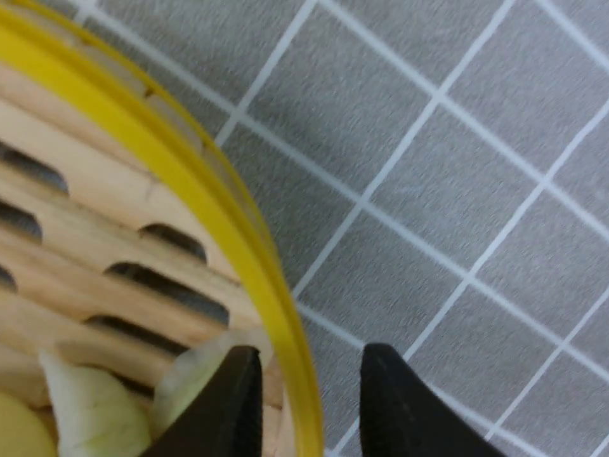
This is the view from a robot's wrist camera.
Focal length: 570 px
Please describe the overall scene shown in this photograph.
A round container with a yellow rim and a slatted, light wood-coloured base rests on a grey surface marked with a grid of pale lines. Pale green and yellow objects lie inside the container at the lower left. Two dark gripper fingers extend into view from the bottom edge, one on either side of the rim.
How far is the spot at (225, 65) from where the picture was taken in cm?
16.2 centimetres.
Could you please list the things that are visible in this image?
Visible are a round slatted container with a yellow rim, pale green and yellow objects inside it, two dark gripper fingers, and a grey surface with a grid of pale lines.
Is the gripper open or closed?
The gripper is open.
